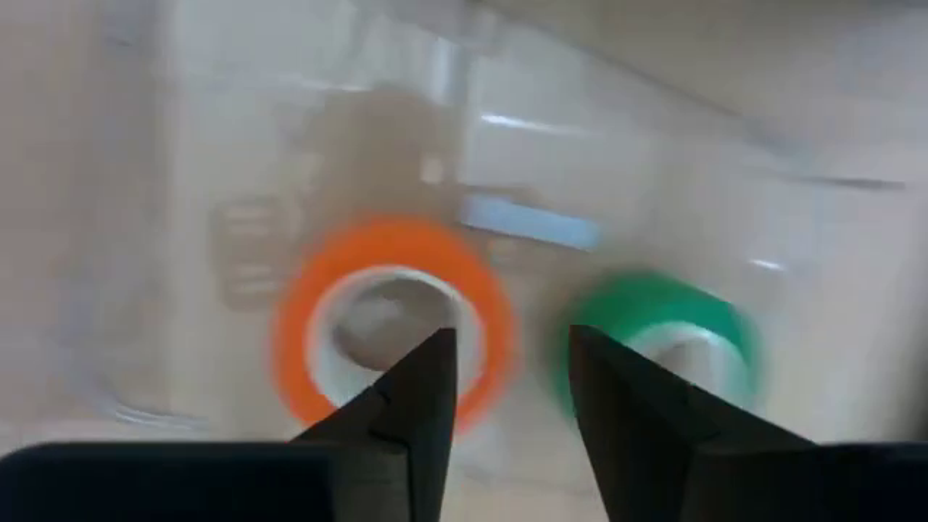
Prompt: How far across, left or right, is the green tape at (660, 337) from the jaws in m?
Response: Right 0.050 metres

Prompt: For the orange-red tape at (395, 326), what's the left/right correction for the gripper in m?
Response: Left 0.034 metres

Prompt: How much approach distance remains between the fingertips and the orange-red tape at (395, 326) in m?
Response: 0.039 metres

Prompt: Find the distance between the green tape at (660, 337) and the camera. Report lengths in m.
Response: 0.147 metres

